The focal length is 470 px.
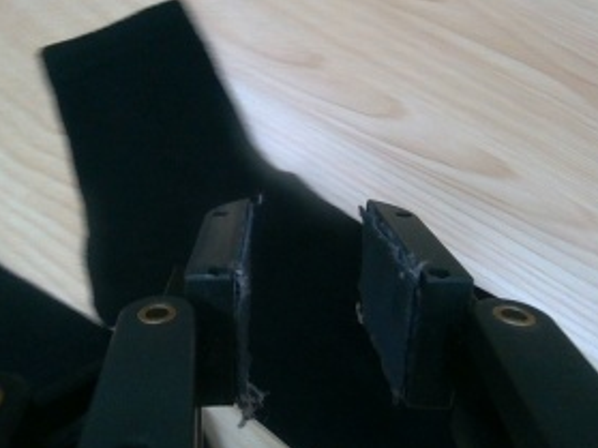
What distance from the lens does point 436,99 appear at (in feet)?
0.671

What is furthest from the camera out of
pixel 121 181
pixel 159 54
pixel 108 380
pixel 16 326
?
pixel 159 54

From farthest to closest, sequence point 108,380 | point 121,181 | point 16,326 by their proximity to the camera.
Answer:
point 121,181, point 16,326, point 108,380

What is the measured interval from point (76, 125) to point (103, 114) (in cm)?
1.3

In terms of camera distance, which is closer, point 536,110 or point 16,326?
point 16,326

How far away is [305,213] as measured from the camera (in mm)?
184

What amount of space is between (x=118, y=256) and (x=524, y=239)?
15.5 centimetres

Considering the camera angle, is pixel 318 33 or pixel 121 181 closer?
pixel 121 181

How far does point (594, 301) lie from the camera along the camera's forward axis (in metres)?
0.176

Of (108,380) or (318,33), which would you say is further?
(318,33)

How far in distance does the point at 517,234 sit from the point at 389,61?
0.092m

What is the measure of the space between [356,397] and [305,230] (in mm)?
63

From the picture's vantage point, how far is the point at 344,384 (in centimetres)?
16.2

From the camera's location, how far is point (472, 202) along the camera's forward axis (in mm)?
188

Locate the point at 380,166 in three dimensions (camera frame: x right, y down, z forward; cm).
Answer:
(3.3, -2.4, 19.3)

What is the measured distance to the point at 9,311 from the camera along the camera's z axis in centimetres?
16.6

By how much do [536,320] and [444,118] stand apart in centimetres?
14.4

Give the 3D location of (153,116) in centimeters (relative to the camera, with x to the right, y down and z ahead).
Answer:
(-6.3, -4.6, 19.7)

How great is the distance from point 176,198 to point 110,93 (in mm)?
61

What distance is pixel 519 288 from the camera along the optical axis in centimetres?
17.7

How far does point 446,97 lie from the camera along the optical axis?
205 millimetres

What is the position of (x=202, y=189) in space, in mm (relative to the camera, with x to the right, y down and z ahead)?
(-39, -14, 187)

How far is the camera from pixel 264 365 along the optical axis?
16.4 cm
